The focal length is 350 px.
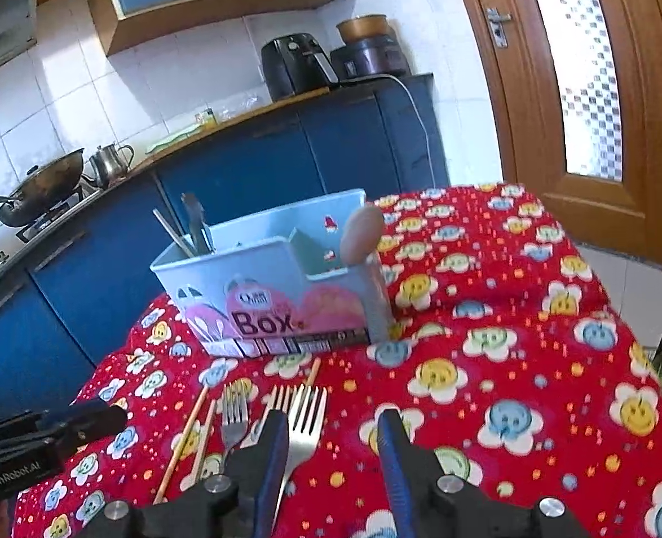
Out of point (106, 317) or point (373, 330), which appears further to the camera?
point (106, 317)

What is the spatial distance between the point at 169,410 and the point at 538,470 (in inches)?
11.62

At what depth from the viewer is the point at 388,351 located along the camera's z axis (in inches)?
10.01

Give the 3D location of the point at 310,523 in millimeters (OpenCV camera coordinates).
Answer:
(-12, 138, 151)

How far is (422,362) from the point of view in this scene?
9.18 inches

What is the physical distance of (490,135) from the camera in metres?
1.34

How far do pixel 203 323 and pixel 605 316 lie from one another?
36.0 centimetres

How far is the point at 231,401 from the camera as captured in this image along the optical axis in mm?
257

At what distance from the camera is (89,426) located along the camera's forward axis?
15.2 centimetres

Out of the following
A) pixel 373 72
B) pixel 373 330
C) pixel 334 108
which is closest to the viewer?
pixel 373 330

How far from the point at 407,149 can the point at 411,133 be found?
81 mm

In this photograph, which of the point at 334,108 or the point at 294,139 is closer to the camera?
the point at 294,139

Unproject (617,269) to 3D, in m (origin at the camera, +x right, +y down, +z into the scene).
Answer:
(1.149, -0.061, 1.048)

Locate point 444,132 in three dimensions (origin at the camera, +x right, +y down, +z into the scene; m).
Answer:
(0.526, -0.669, 1.501)

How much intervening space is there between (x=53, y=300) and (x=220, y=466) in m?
0.70

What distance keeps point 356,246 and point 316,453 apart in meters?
0.13

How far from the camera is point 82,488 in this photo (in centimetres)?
20.8

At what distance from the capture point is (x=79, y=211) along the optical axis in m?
0.63

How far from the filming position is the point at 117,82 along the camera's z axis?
100.0 cm

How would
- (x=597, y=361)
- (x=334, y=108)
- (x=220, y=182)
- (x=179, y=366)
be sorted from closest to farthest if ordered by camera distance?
(x=597, y=361), (x=179, y=366), (x=220, y=182), (x=334, y=108)

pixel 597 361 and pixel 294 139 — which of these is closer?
pixel 597 361

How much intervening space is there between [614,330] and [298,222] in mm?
272

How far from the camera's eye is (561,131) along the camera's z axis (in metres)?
1.09
